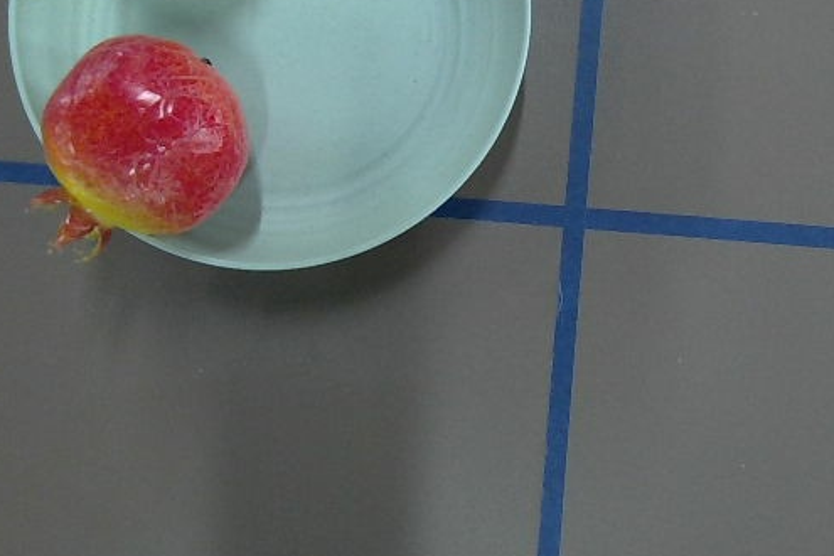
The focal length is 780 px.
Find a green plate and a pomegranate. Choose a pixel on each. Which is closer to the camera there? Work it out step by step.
Green plate: at (363, 19), depth ≈ 36.9 cm
Pomegranate: at (145, 135), depth ≈ 29.3 cm
Comparison: 29.3 < 36.9
Answer: pomegranate
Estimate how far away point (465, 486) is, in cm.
36.5
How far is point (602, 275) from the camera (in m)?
0.371
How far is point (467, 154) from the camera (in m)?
0.349
